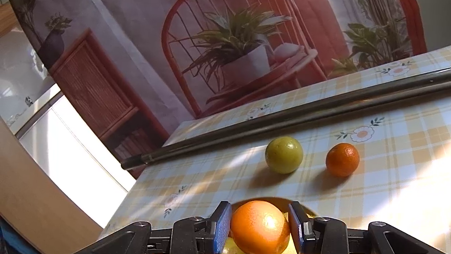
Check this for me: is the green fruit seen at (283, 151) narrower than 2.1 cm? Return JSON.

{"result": false}

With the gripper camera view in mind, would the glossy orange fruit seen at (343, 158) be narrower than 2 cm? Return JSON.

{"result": false}

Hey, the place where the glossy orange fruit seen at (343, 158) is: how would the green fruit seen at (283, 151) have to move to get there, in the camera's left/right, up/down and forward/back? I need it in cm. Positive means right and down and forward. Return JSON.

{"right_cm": 5.8, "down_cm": 0.6, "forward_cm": -4.7}

